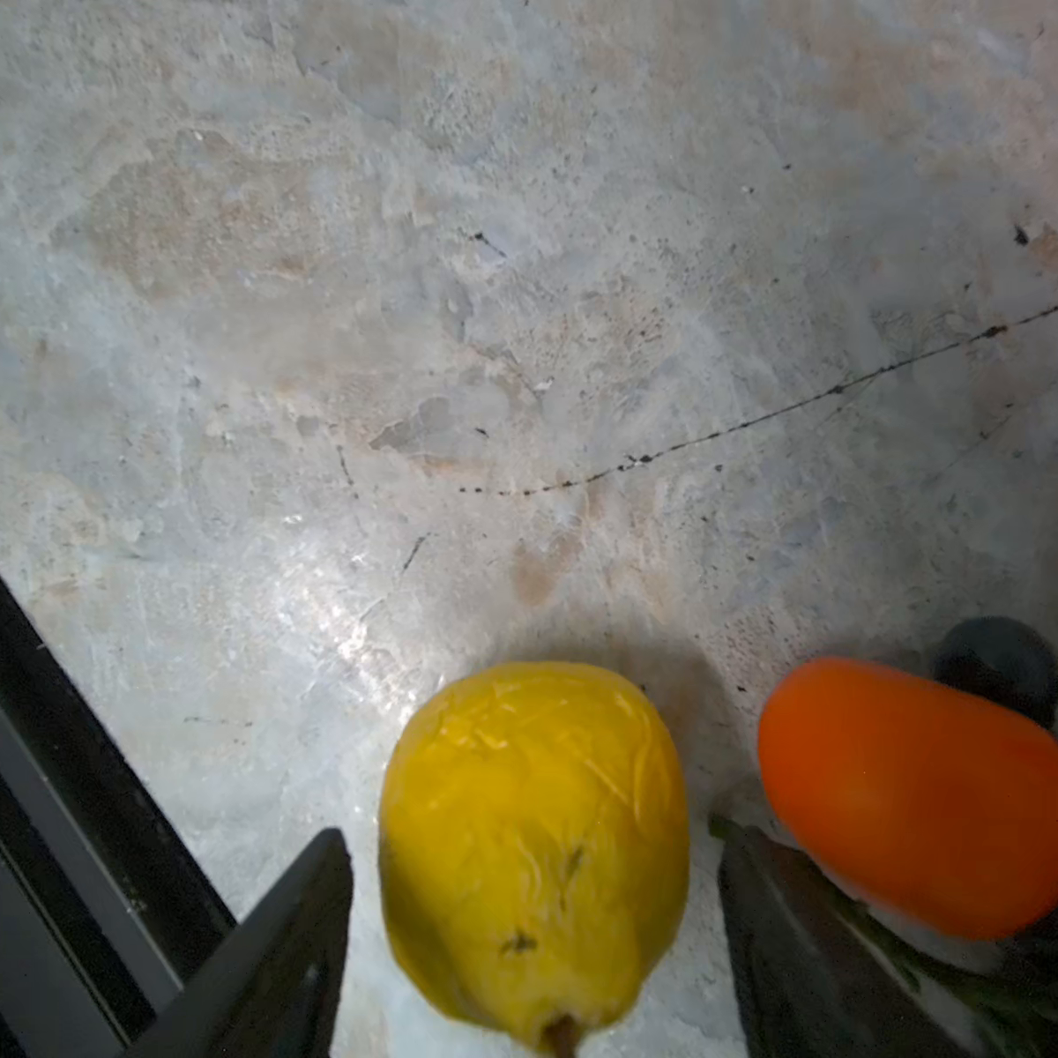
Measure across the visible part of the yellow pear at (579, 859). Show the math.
Actual span ≈ 4.6 cm
Opposite edges: (378, 859), (689, 859)
Span in pixels = 689 − 378 = 311 px
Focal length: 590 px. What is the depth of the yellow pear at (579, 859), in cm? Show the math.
Distance = focal length × actual span / span in pixels = 590 × 4.6 / 311 = 8.7 cm
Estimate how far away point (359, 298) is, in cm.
13.3
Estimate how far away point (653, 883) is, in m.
0.082
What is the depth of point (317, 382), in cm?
13.3
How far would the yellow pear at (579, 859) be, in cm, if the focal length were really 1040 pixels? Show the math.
Distance = focal length × actual span / span in pixels = 1040 × 4.6 / 311 = 15.4 cm
